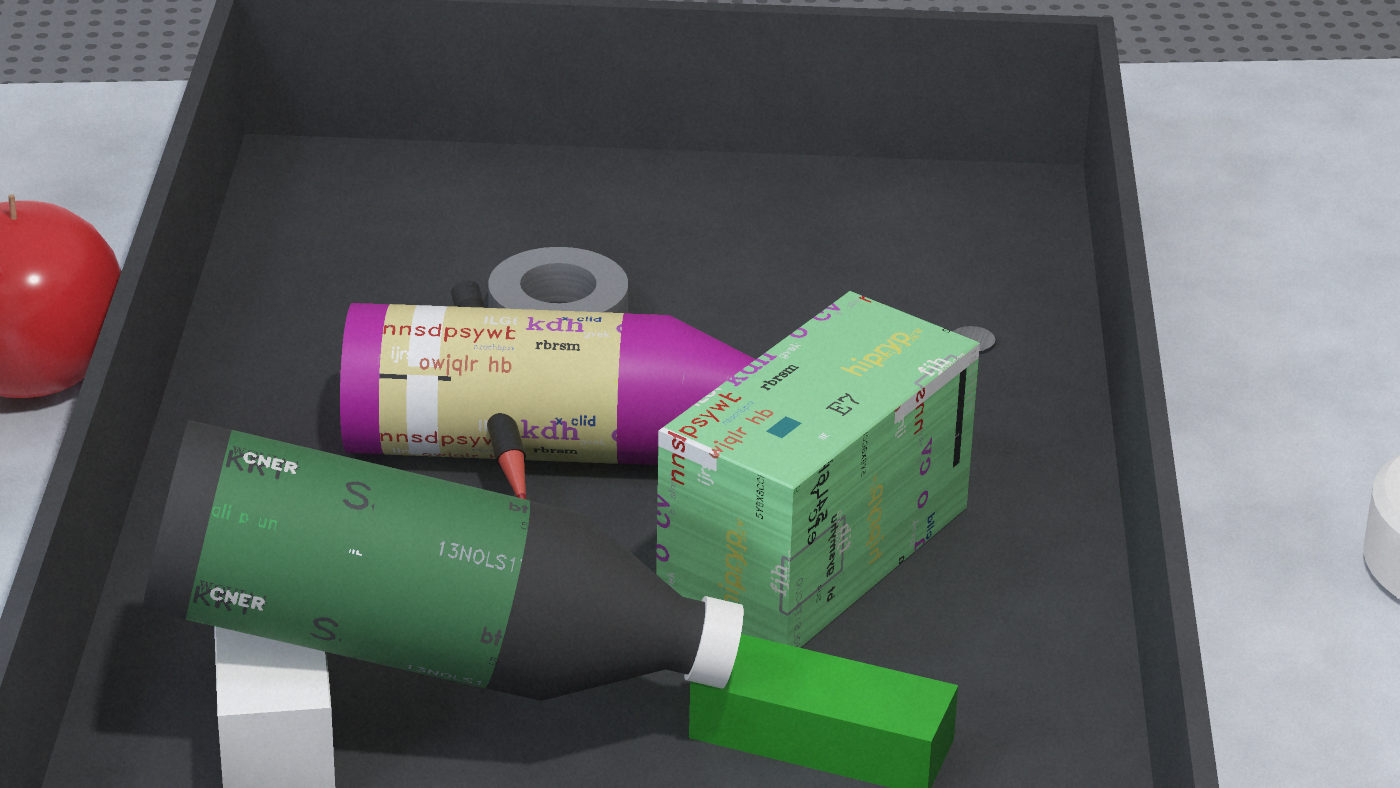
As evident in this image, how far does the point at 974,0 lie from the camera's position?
323.0cm

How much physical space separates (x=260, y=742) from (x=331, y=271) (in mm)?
355

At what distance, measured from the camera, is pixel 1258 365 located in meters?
1.41

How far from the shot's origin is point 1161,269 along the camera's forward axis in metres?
1.47

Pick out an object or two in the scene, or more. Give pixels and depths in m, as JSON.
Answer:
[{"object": "box", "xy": [817, 467], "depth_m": 1.196}]

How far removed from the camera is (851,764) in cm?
117.1

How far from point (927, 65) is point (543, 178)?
7.09 inches

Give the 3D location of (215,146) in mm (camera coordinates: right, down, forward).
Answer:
(-211, -108, 1467)

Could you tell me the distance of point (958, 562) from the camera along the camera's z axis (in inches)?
50.44

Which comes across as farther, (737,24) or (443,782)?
(737,24)

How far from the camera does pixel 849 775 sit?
117.4cm

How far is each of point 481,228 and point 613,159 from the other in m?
0.09

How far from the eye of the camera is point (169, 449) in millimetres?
1333

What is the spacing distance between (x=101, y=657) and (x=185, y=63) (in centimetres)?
192.8

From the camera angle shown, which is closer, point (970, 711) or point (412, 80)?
point (970, 711)

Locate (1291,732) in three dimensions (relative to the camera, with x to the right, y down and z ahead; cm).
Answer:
(21.2, 12.1, 120.5)

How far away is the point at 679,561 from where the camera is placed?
1.24 meters

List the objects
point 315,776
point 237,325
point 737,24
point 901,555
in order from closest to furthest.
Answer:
point 315,776 → point 901,555 → point 237,325 → point 737,24
